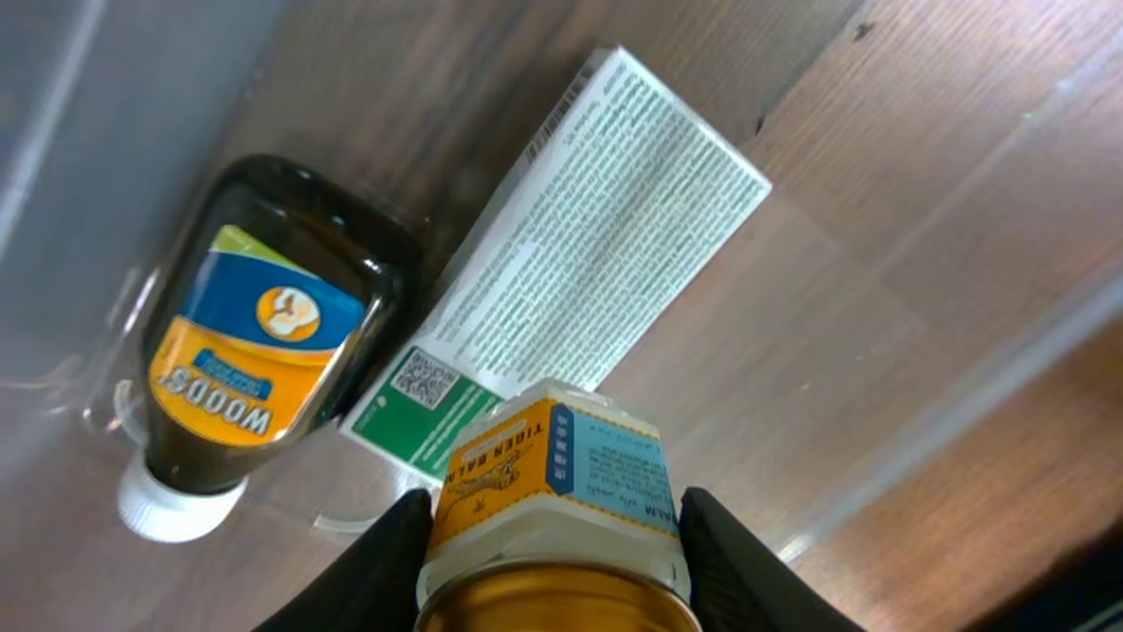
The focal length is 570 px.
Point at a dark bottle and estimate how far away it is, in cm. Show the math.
Pixel: (290, 290)
Edges: (155, 311), (336, 415)
Size in the image = sqrt((336 - 155)^2 + (415 - 311)^2) = 209 px
True size: about 5.0 cm
Depth = focal length * true size / size in the image = 570 * 5.0 / 209 = 13.6 cm
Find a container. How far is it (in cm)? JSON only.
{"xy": [555, 494], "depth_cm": 7.7}
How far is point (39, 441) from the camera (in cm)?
19.5
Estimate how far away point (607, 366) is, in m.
0.15
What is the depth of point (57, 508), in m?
0.21
